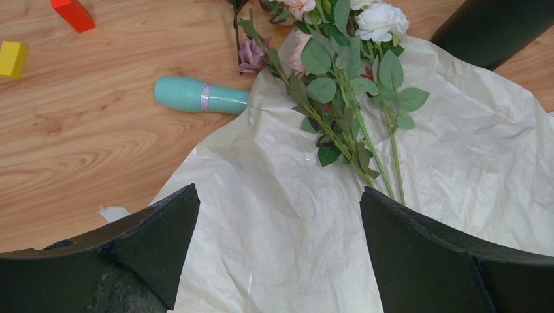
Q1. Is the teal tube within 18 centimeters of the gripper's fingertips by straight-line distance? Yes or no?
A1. no

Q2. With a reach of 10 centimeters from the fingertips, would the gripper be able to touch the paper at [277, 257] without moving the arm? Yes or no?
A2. no

